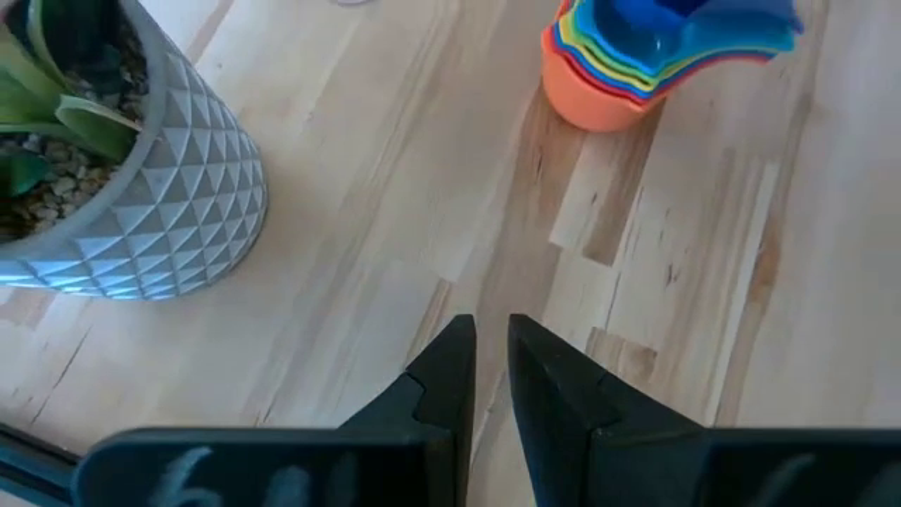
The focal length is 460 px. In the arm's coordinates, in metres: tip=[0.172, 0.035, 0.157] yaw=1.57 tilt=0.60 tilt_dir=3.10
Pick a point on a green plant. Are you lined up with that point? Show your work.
Green plant: at (45, 110)
Going straight down, the gripper lands at: (464, 359)
Gap right in the picture ~ -0.141 m
Gap up in the picture ~ 0.074 m
Picture right, in the arm's axes = (cos(yaw), sin(yaw)) = (cos(1.57), sin(1.57)) = (0.001, 1.000)
Picture up, in the arm's axes = (-sin(yaw), cos(yaw)) = (-1.000, 0.001)
Move = gap right * picture right + gap up * picture up = -0.141 * (0.001, 1.000) + 0.074 * (-1.000, 0.001) = (-0.074, -0.141) m
Target = tip + move = (0.172, 0.035) + (-0.074, -0.141) = (0.098, -0.106) m
Distance to move = sqrt((-0.074)**2 + (-0.141)**2) = 0.159 m
Lined up (within 0.02 m)? 0.159 >= 0.02, so no
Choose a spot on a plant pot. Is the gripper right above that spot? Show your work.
Plant pot: at (161, 234)
Going straight down, the gripper lands at: (464, 359)
Gap right in the picture ~ -0.134 m
Gap up in the picture ~ 0.050 m
Picture right, in the arm's axes = (cos(yaw), sin(yaw)) = (cos(1.57), sin(1.57)) = (0.001, 1.000)
Picture up, in the arm's axes = (-sin(yaw), cos(yaw)) = (-1.000, 0.001)
Move = gap right * picture right + gap up * picture up = -0.134 * (0.001, 1.000) + 0.050 * (-1.000, 0.001) = (-0.050, -0.134) m
Target = tip + move = (0.172, 0.035) + (-0.050, -0.134) = (0.122, -0.099) m
Distance to move = sqrt((-0.050)**2 + (-0.134)**2) = 0.143 m
Lined up (within 0.02 m)? 0.143 >= 0.02, so no
